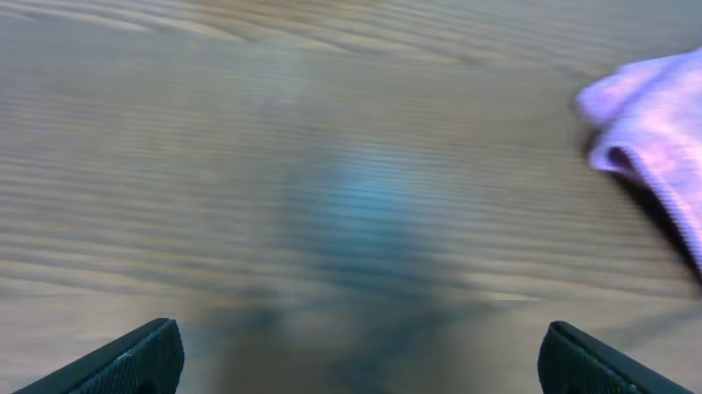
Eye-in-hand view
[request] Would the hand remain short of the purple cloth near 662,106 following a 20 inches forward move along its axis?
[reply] No.
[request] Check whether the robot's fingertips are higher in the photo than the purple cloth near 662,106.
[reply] No.
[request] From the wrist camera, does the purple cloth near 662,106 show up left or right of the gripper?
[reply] Right.
